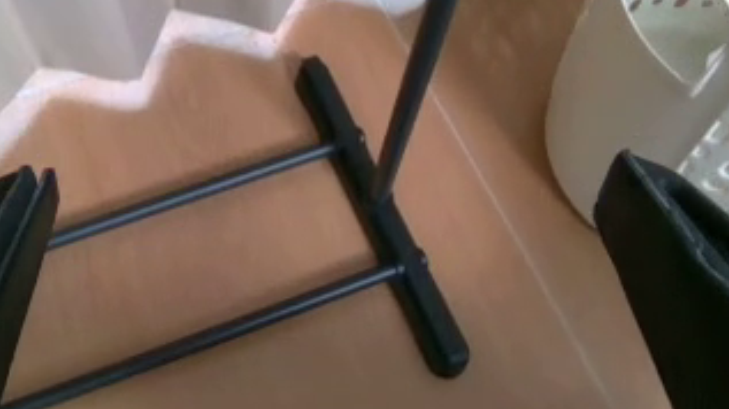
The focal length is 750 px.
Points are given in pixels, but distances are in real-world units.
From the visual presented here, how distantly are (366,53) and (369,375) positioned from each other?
0.426 m

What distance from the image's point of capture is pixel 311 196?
34.93 inches

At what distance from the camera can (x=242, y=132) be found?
918mm

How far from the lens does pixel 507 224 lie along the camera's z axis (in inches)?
35.51

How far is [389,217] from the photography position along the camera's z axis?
0.853 metres

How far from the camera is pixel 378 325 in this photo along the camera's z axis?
0.824 metres

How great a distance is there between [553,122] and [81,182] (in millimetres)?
553

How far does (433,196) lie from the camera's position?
908 mm

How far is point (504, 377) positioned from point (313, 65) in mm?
430

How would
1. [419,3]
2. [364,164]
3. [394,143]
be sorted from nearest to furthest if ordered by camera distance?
[394,143]
[364,164]
[419,3]

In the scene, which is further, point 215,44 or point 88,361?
point 215,44

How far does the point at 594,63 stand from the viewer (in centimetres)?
75.1

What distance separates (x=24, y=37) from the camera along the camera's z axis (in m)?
0.802

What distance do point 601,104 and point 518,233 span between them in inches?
7.57

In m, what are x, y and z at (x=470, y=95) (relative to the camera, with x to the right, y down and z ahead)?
(0.131, -0.139, 0.984)

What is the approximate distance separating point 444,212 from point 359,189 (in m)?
0.106

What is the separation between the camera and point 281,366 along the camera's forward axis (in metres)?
0.789

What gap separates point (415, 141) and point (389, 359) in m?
0.278

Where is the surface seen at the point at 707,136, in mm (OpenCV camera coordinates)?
(279, -56, 658)

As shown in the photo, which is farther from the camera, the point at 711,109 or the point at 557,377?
the point at 557,377

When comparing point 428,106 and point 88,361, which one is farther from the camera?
point 428,106

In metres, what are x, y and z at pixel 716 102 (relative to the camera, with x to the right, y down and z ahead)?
(0.271, -0.080, 0.624)

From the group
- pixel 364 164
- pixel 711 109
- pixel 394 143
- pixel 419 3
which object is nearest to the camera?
pixel 711 109
